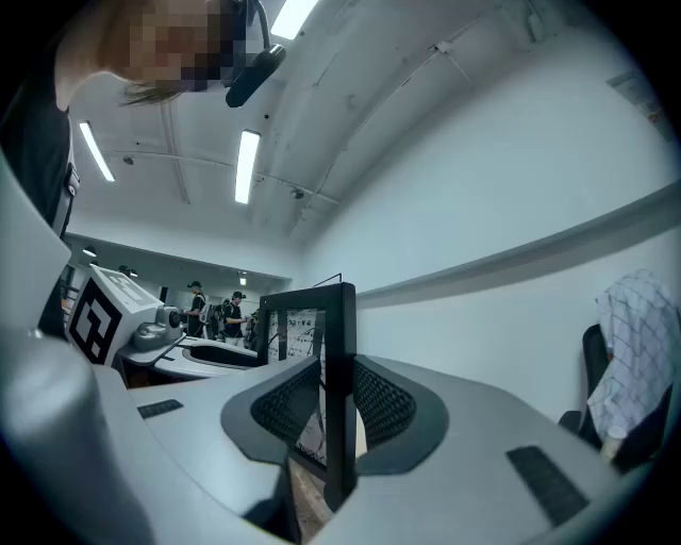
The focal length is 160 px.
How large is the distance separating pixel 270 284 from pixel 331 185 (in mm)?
3625

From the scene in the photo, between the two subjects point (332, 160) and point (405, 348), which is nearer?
point (405, 348)

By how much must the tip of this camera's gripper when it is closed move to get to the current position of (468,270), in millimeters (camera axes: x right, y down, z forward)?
(853, -55, 786)

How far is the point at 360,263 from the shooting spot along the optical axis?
1725mm

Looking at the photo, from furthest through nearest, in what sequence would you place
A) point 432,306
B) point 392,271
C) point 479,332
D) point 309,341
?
1. point 392,271
2. point 432,306
3. point 479,332
4. point 309,341

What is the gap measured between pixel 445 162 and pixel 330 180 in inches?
59.70

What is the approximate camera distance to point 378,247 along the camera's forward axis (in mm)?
1518

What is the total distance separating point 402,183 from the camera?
1.34 meters

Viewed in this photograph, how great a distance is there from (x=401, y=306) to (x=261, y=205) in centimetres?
276.0

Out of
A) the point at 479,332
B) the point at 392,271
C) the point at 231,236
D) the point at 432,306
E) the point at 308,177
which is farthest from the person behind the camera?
the point at 231,236

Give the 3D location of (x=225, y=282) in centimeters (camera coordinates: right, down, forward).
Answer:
(-343.2, 34.1, 415.8)

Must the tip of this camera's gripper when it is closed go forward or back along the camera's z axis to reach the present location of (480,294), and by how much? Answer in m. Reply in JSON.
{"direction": "forward", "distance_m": 0.693}

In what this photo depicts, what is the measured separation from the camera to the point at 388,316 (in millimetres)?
1449

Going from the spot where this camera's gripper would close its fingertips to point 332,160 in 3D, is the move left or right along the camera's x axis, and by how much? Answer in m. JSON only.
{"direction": "left", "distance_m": 0.099}

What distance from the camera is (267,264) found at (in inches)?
126.06

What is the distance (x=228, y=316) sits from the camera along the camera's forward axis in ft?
8.22

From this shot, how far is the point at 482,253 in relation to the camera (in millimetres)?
718

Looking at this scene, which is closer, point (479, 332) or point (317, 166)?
point (479, 332)

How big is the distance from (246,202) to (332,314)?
2566mm

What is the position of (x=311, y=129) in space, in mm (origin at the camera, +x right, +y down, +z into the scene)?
(-342, -1663, 1496)

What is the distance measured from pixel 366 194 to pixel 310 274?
1.83m

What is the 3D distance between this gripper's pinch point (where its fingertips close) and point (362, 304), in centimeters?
178.0

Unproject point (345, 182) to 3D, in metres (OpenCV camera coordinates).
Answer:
(0.068, -1.261, 2.105)

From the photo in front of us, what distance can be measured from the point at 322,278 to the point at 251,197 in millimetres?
1871

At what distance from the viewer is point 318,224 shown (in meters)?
3.06

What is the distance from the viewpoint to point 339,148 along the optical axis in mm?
1743
